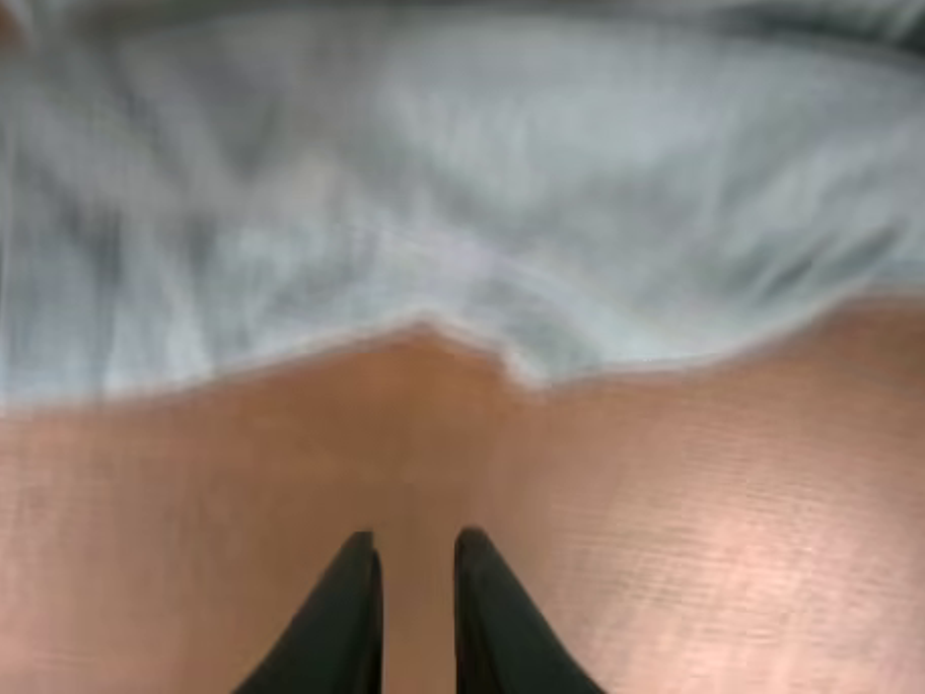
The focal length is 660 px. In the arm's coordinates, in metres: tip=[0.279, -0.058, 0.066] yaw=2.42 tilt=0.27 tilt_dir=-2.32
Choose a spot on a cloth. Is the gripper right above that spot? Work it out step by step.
Cloth: pixel (599, 185)
Spot straight below the gripper: (418, 408)
Offset right in the image ≈ 0.043 m
Offset up in the image ≈ 0.056 m
Image right, in the arm's axes = (cos(yaw), sin(yaw)) = (cos(2.42), sin(2.42)) = (-0.751, 0.661)
Image up, in the arm's axes = (-sin(yaw), cos(yaw)) = (-0.661, -0.751)
Move = offset right × image right + offset up × image up = 0.043 × (-0.751, 0.661) + 0.056 × (-0.661, -0.751) = (-0.069, -0.014) m
Target = tip + move = (0.279, -0.058) + (-0.069, -0.014) = (0.210, -0.072) m
Length of the move = √((-0.069)² + (-0.014)²) = 0.070 m
Lined up (within 0.02 m)? 0.070 ≥ 0.02, so no
